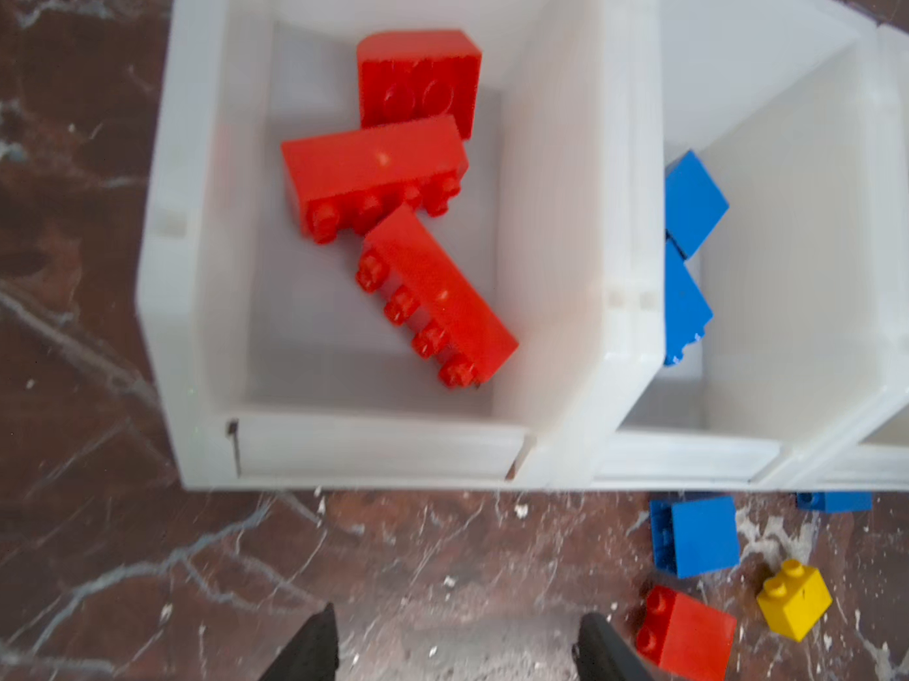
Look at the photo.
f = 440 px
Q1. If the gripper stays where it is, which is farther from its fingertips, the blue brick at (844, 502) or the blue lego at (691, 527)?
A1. blue brick

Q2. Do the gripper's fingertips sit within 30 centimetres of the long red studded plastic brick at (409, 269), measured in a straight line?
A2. Yes

